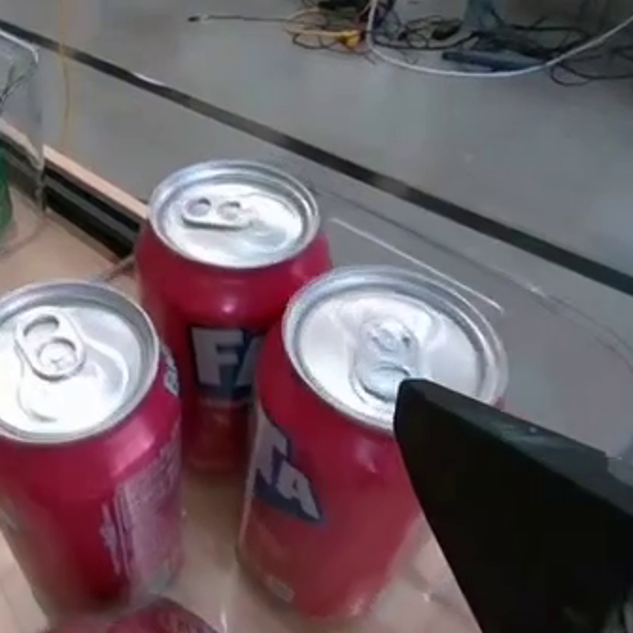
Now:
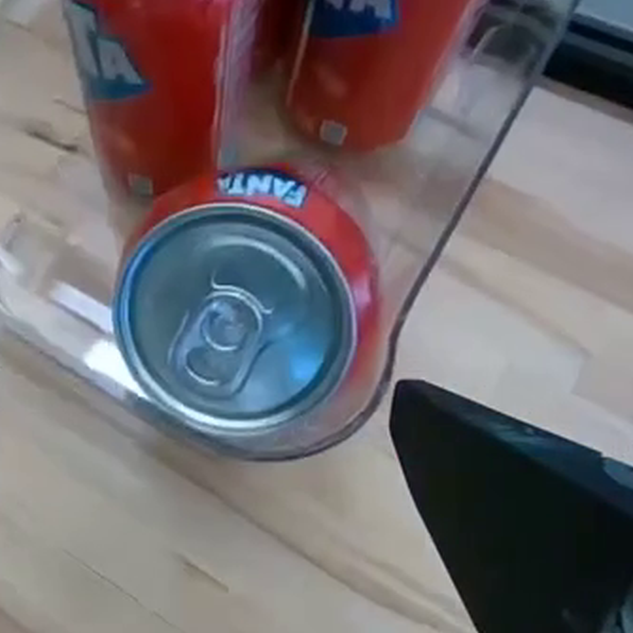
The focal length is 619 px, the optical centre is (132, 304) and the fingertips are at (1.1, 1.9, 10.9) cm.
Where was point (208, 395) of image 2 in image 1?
out of view
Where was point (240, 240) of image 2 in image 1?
out of view
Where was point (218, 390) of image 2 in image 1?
out of view
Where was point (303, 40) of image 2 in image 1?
[248, 495]
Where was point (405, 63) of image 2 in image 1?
[343, 559]
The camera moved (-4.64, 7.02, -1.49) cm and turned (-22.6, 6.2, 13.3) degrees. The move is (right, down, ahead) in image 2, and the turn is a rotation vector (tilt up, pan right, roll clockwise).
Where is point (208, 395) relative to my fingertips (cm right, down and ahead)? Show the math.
Match in image 1: out of view, so can't triangulate
Estimated depth ≈ 14.0 cm
Right of the camera = (x - centre x) × depth / focal length = (208 - 132) × 14.0 / 619 = 1.7 cm
Down from the camera = (y - centre y) × depth / focal length = (395 - 304) × 14.0 / 619 = 2.1 cm
Offset = (right, down, depth) - fingertips = (1.7, 2.1, 14.0) - (1.1, 1.9, 10.9) = (0.6, 0.2, 3.1) cm
Would closing now pinch that exact spot? no
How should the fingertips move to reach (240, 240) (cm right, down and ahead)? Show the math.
Match in image 1: out of view, so can't triangulate
Estimated depth ≈ 13.3 cm
Right of the camera = (x - centre x) × depth / focal length = (240 - 132) × 13.3 / 619 = 2.3 cm
Down from the camera = (y - centre y) × depth / focal length = (240 - 304) × 13.3 / 619 = -1.4 cm
Offset = (right, down, depth) - fingertips = (2.3, -1.4, 13.3) - (1.1, 1.9, 10.9) = (1.2, -3.3, 2.4) cm
Would closing now pinch that exact spot? no
